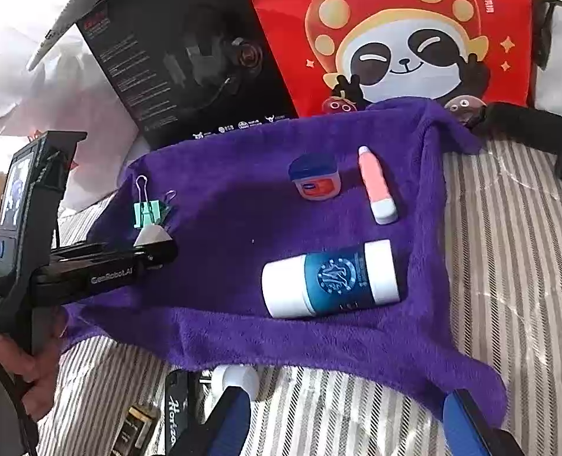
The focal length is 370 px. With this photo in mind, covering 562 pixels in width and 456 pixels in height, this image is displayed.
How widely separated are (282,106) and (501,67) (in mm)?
219

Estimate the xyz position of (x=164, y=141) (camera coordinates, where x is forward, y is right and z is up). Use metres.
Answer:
(0.448, -0.151, 0.116)

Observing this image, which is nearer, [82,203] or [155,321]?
[155,321]

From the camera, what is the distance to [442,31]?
0.247 m

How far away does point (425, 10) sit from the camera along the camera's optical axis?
0.785 ft

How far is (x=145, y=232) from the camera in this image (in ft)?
1.020

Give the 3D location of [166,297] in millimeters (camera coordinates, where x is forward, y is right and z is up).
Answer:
(282, -94, -53)

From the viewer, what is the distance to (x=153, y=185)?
0.404 metres

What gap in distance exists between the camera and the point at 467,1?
220mm

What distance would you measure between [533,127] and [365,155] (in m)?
0.149

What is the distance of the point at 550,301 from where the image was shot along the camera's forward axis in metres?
0.166

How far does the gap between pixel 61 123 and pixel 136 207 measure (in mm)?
156

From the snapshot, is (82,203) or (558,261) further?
(82,203)

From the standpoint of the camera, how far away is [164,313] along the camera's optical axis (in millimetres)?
220

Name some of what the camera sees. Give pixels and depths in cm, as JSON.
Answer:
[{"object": "HECATE box", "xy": [186, 35], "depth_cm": 33.1}, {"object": "purple towel", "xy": [245, 194], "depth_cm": 33.3}]

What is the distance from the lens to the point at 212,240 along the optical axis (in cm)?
30.7

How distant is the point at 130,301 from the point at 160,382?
0.089 m
